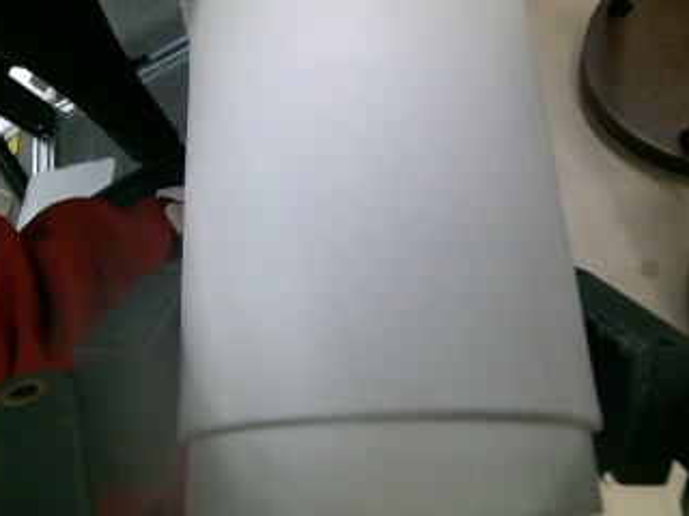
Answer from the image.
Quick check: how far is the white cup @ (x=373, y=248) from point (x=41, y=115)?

1696 millimetres

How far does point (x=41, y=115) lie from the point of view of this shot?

1397 millimetres

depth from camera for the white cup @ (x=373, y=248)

58 millimetres

